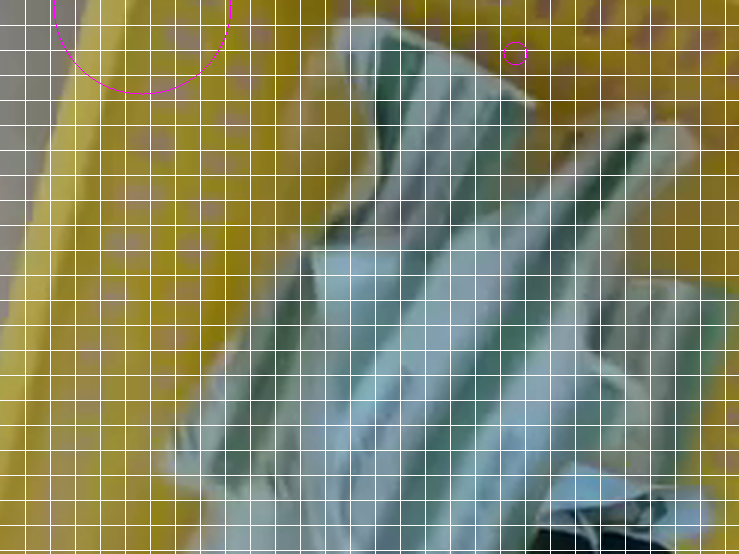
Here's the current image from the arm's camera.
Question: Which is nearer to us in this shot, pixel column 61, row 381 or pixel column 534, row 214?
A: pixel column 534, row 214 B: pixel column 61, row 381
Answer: B

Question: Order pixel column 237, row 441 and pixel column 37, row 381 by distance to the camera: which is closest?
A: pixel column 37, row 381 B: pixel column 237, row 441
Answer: A

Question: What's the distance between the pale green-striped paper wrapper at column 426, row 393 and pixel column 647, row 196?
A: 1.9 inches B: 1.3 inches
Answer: A

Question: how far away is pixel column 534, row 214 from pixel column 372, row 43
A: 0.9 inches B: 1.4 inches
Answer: B

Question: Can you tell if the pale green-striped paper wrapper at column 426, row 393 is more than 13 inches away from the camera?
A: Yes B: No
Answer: B

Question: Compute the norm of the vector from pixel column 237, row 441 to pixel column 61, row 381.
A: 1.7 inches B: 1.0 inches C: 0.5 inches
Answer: A

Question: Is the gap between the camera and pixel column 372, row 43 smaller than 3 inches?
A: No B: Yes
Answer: A

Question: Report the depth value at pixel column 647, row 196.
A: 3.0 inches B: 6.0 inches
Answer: B

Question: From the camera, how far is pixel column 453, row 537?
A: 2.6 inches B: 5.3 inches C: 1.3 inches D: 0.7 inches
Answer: B

